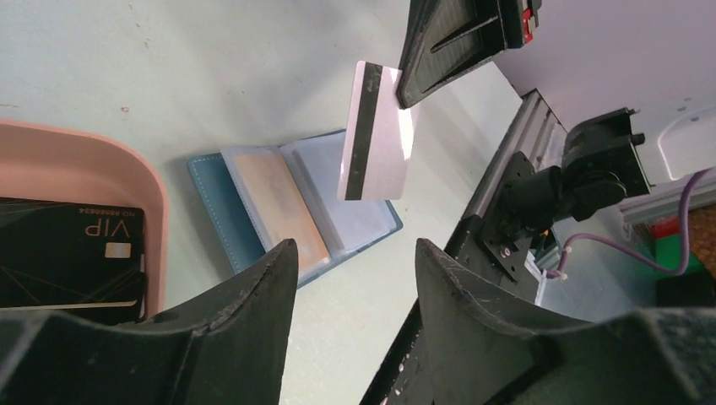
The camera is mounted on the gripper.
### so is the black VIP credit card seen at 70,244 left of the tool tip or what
Yes.

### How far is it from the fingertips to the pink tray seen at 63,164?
approx 6.4 inches

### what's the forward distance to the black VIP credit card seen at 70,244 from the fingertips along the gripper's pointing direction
Close to 0.7 inches.

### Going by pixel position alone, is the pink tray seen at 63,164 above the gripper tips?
Yes.

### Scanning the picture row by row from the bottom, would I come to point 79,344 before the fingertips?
Yes.

